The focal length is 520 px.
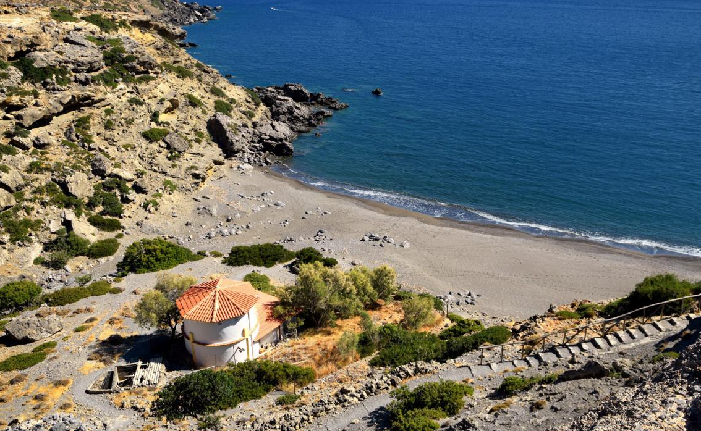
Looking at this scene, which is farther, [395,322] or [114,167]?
[114,167]

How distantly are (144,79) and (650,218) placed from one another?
2182 inches

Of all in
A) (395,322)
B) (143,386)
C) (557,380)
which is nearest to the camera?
(557,380)

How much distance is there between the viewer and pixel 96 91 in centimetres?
5158

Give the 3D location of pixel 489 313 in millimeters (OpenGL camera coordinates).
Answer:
(9914, -7037, -36734)

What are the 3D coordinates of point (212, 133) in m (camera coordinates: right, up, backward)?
(-16.72, 10.00, -63.16)

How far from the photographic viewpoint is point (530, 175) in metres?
61.1

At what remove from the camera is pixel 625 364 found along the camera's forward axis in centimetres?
2011

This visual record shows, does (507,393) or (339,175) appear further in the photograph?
(339,175)

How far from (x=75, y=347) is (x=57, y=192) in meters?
18.9

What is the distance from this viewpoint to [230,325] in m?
27.6

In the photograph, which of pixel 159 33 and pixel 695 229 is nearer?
pixel 695 229

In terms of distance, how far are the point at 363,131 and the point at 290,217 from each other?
1117 inches

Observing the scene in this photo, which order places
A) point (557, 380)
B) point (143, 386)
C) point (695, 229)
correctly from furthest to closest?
point (695, 229) → point (143, 386) → point (557, 380)

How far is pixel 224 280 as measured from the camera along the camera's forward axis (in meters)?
30.4

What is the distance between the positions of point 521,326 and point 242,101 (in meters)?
56.1

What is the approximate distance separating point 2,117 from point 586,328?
46874mm

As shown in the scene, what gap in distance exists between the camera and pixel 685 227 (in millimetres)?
50023

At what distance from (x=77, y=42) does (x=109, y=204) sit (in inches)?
743

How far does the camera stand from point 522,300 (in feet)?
128

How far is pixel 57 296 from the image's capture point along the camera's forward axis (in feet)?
113

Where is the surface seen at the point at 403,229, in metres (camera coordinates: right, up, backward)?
(5.27, -1.37, -50.81)

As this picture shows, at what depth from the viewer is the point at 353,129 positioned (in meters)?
76.9
